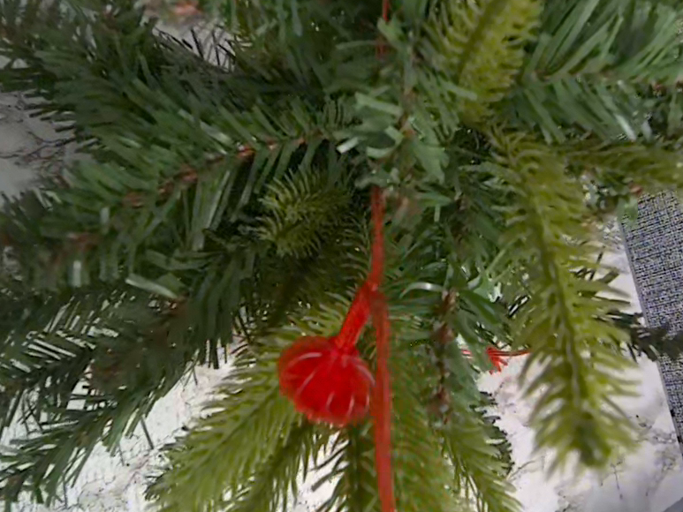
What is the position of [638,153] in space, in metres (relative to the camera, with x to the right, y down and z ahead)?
(0.071, -0.023, 0.134)

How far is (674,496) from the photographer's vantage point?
25.26 inches

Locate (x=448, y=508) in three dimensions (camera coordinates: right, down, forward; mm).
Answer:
(28, 60, 150)

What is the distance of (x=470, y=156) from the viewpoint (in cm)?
15.3

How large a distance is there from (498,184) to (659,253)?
70.1 centimetres

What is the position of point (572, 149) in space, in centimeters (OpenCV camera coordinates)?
(5.8, -2.5, 14.1)

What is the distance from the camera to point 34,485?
172 mm

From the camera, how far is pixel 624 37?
5.28 inches

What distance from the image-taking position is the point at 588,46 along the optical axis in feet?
0.44

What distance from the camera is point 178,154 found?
0.548ft

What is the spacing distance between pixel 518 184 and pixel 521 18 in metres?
0.04

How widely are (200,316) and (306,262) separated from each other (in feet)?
0.11

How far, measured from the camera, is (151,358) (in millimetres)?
169

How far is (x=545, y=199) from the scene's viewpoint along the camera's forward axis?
0.410ft

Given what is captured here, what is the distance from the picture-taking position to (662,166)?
13.0 cm
